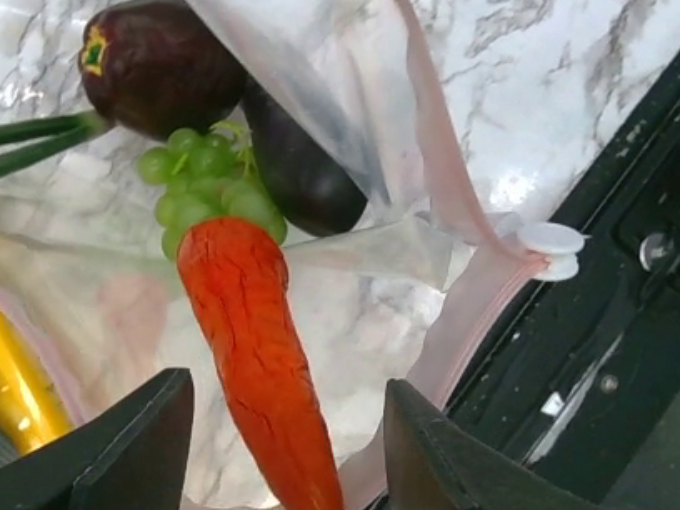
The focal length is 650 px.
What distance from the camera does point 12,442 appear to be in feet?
1.279

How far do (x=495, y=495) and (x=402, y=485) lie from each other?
0.034 m

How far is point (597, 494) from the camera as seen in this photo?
449 mm

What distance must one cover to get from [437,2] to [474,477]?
0.427m

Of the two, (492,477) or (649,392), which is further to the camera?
(649,392)

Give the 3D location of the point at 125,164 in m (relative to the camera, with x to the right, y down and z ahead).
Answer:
(-0.138, -0.058, 0.420)

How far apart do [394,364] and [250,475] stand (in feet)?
0.396

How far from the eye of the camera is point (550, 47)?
0.471 meters

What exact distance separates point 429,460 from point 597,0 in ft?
1.540

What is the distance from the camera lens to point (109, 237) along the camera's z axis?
1.360 ft

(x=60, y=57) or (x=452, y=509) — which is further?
(x=60, y=57)

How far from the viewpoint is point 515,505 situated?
7.5 cm

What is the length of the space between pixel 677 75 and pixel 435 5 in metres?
0.182

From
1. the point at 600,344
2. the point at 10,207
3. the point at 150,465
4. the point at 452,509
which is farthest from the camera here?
the point at 600,344

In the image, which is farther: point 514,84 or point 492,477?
point 514,84

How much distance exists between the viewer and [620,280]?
465mm

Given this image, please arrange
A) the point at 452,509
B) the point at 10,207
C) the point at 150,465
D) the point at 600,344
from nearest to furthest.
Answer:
the point at 452,509
the point at 150,465
the point at 10,207
the point at 600,344

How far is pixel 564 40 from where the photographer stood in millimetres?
473

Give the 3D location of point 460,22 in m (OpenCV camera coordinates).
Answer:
(0.082, -0.157, 0.462)

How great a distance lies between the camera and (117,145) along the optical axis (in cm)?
41.9

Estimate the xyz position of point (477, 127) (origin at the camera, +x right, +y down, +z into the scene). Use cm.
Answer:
(9.3, -8.6, 45.8)

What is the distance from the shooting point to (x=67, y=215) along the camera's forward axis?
412 mm

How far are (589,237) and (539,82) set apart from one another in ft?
0.370
